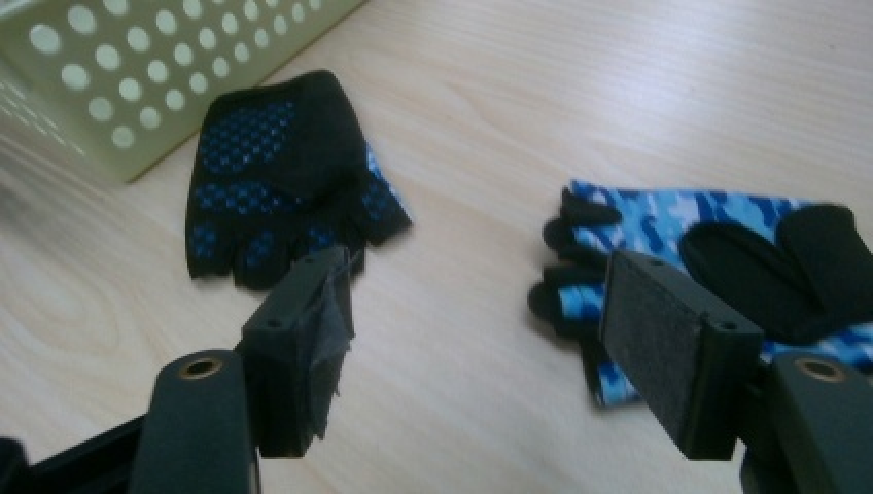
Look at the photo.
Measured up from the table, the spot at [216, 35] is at 4 centimetres.
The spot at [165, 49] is 5 centimetres above the table.
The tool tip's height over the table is 5 centimetres.
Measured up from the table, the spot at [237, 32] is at 3 centimetres.
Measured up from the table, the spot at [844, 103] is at 0 centimetres.
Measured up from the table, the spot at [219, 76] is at 2 centimetres.
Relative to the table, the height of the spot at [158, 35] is 5 centimetres.
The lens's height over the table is 15 centimetres.
